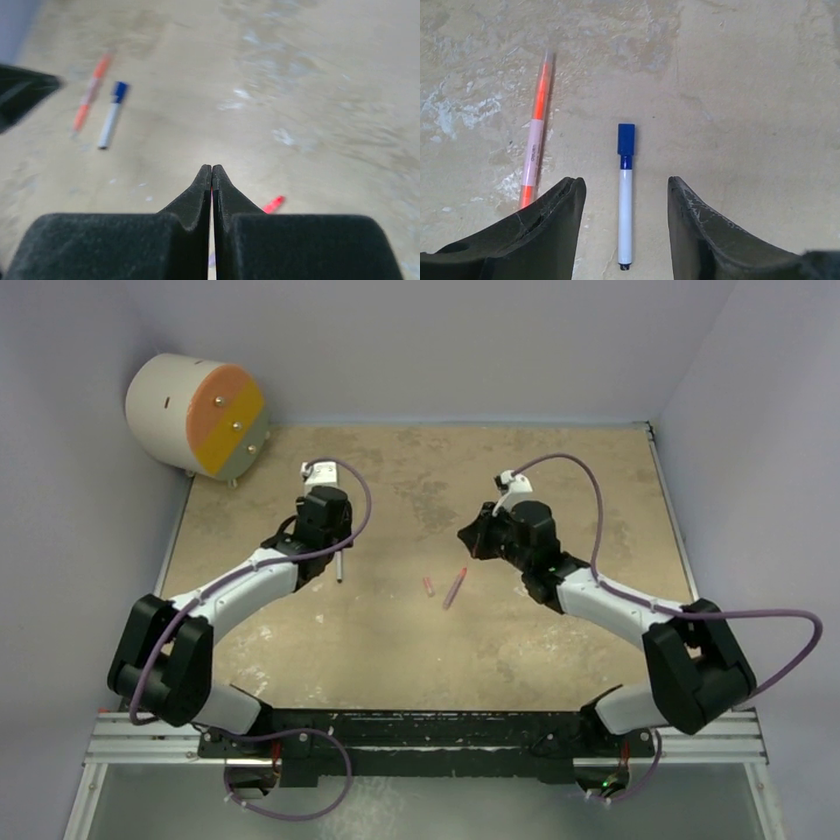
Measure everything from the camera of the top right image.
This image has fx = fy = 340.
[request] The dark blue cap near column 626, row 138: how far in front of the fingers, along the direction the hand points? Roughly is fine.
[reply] 8 cm
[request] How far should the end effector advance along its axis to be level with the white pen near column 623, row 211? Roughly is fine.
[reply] 4 cm
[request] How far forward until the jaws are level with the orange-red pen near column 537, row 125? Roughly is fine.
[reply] 9 cm
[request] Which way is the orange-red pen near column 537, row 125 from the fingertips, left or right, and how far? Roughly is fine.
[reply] 7 cm left
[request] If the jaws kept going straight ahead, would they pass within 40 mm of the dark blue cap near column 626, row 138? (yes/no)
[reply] No
